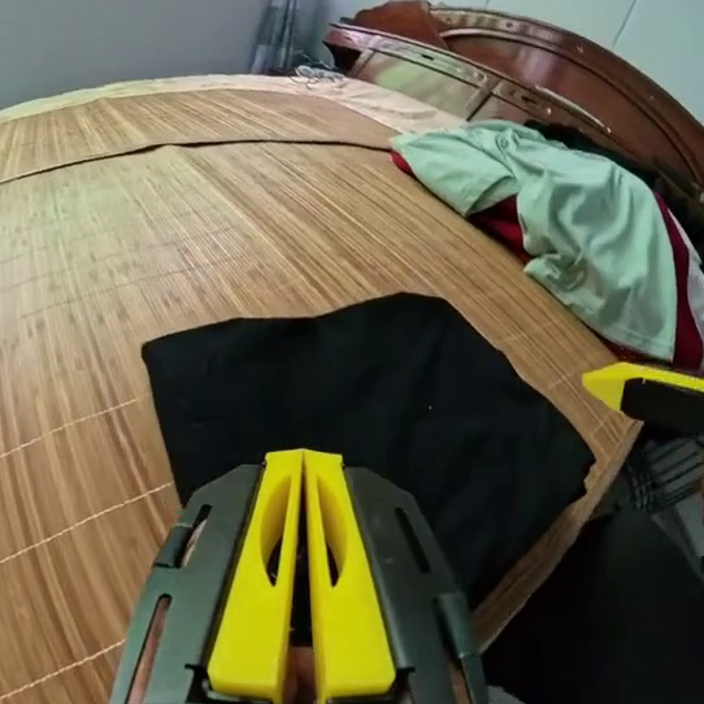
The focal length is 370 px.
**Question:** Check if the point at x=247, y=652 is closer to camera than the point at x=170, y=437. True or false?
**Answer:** True.

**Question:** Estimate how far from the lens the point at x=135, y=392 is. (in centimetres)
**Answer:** 20.1cm.

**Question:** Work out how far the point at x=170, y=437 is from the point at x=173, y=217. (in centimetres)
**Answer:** 26.9cm.

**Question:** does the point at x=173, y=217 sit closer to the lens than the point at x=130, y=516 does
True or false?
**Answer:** False.

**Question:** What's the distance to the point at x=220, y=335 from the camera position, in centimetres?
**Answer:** 25.1cm.

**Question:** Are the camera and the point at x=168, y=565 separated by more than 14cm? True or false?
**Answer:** False.

